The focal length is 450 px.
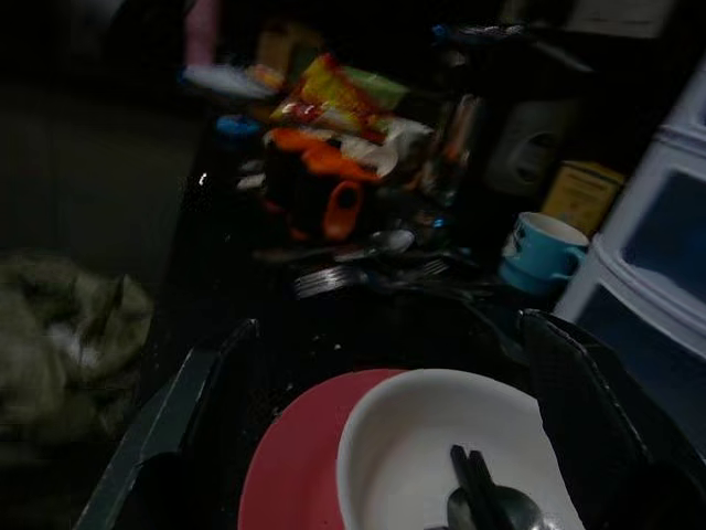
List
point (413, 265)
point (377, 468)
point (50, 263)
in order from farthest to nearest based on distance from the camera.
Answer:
point (50, 263), point (413, 265), point (377, 468)

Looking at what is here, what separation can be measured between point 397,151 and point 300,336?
372 millimetres

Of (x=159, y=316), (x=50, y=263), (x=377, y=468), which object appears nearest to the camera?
(x=377, y=468)

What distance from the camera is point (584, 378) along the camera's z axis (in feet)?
0.264

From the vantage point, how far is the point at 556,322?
0.312 ft

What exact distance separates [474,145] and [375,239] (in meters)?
0.198

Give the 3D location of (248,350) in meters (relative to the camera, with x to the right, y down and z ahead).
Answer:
(-0.021, 0.020, 0.093)

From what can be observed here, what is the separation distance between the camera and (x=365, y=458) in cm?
21.6

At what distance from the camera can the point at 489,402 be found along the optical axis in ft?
0.779

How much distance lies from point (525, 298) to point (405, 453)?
281mm

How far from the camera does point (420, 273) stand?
449mm

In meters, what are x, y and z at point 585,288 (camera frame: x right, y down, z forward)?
(0.196, 0.027, 0.370)

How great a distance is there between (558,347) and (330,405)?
18.3 centimetres

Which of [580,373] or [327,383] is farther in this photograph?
[327,383]

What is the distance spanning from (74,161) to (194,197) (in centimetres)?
68.8

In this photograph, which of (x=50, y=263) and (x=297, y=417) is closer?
(x=297, y=417)

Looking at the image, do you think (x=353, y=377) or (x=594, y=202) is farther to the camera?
(x=594, y=202)

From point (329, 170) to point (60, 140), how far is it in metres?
0.827

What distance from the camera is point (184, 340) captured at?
297 millimetres

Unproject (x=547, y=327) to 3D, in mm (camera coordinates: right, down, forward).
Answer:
(43, 15, 96)

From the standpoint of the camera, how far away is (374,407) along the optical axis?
22.4 cm

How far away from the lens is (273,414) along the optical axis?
25.0 cm

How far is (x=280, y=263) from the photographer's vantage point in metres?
0.410
